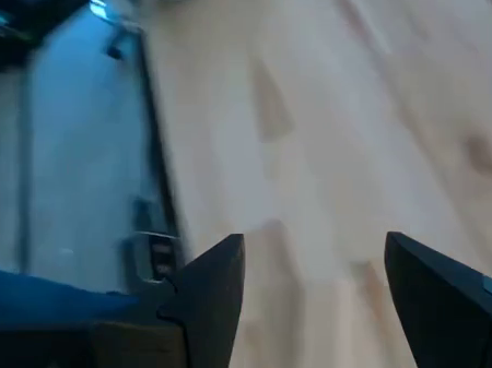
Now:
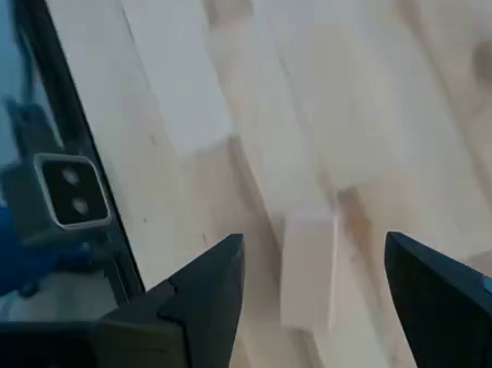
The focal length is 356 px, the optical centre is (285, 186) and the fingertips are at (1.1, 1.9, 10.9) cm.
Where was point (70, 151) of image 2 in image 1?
[167, 232]
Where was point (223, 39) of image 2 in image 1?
[271, 149]
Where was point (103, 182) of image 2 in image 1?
[177, 249]
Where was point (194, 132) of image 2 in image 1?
[250, 217]
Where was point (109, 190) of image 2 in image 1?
[182, 255]
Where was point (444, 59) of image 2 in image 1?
[438, 152]
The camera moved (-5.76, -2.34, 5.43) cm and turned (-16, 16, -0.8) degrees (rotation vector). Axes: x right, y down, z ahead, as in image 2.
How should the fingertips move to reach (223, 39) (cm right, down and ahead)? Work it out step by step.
Match in image 1: (271, 149)
Lens distortion: small
Without the rotation = (271, 149) rotated by (16, -16, 0.8) degrees = (163, 36)
Parallax in x = 163 - 223 = -60 px
Pixels from centre = 163 - 285 = -122 px
Depth = (focal length · move right - pixels from centre · move ahead) / parallax = (356 · (-5.76) - (-122) · 5.43) / (-60) = (-2050.56 - (-662.46)) / (-60) = -1388.1 / (-60) = 23.1 cm
Right of the camera = (x - centre x) · depth / focal length = (223 - 285) · 23.1 / 356 = -4.0 cm
Down from the camera = (y - centre y) · depth / focal length = (39 - 186) · 23.1 / 356 = -9.5 cm
Offset = (right, down, depth) - fingertips = (-4.0, -9.5, 23.1) - (1.1, 1.9, 10.9) = (-5.1, -11.4, 12.2) cm
Between the fingers? no
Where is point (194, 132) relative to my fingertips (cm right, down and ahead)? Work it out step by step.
Match in image 1: (250, 217)
Lens distortion: small
Without the rotation = (250, 217) rotated by (16, -16, 0.8) degrees = (142, 113)
Parallax in x = 142 - 194 = -52 px
Pixels from centre = 142 - 285 = -143 px
Depth = (focal length · move right - pixels from centre · move ahead) / parallax = (356 · (-5.76) - (-143) · 5.43) / (-52) = (-2050.56 - (-776.49)) / (-52) = -1274.07 / (-52) = 24.5 cm
Right of the camera = (x - centre x) · depth / focal length = (194 - 285) · 24.5 / 356 = -6.3 cm
Down from the camera = (y - centre y) · depth / focal length = (132 - 186) · 24.5 / 356 = -3.7 cm
Offset = (right, down, depth) - fingertips = (-6.3, -3.7, 24.5) - (1.1, 1.9, 10.9) = (-7.4, -5.6, 13.6) cm
Between the fingers? no
